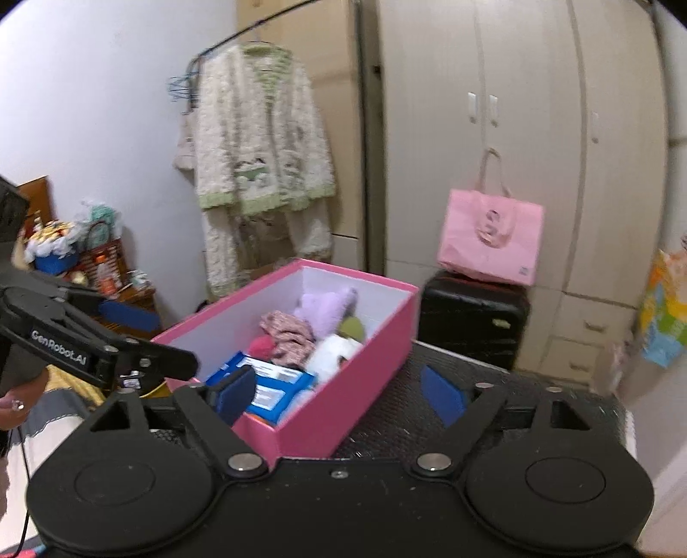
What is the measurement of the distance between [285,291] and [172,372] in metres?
0.34

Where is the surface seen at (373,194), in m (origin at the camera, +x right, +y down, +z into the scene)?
(0.150, -0.450, 1.338)

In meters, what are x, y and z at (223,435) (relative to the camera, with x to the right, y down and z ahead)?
(-0.026, 0.031, 0.065)

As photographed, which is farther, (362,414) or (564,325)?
(564,325)

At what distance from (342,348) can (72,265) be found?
3.916ft

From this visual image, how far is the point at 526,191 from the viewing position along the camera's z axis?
87.1cm

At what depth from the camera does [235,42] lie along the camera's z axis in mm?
1043

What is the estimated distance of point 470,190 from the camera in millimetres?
964

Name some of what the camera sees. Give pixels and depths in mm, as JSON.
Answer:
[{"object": "pink bag", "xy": [489, 241], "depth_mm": 894}, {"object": "black suitcase", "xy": [472, 318], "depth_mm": 916}]

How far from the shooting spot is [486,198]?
898 mm

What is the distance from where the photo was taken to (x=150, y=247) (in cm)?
136.1

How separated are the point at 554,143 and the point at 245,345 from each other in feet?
3.39

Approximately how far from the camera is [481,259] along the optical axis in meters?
0.91

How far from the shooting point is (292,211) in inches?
52.23

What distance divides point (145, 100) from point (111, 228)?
0.63 m

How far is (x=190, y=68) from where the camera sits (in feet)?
3.70

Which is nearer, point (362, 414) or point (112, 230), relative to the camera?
point (362, 414)

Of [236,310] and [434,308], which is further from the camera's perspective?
[434,308]
